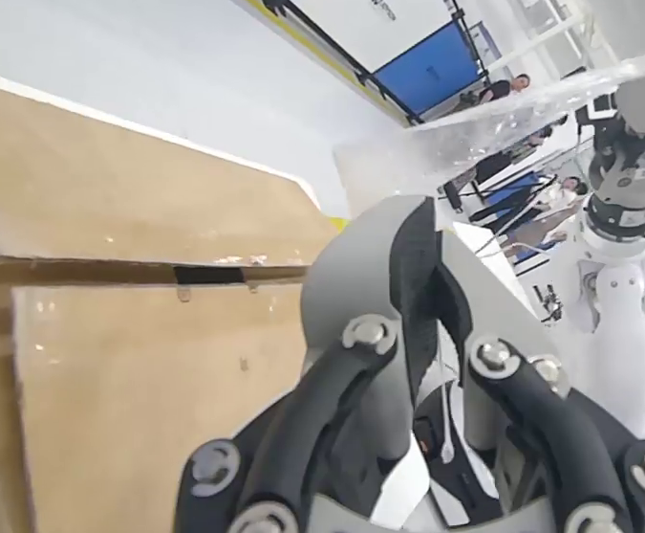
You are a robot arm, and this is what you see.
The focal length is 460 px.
distance from the spot at (41, 349) to the spot at (207, 40) (cm): 231
camera depth of the spot at (207, 40) (cm): 220
the spot at (187, 83) camera depth (cm): 193
depth reading for the spot at (171, 51) (cm): 194
camera-to-spot at (41, 349) distance (cm): 20
depth to the spot at (68, 483) (cm): 20
the spot at (89, 419) vs the spot at (222, 144) farther: spot at (222, 144)
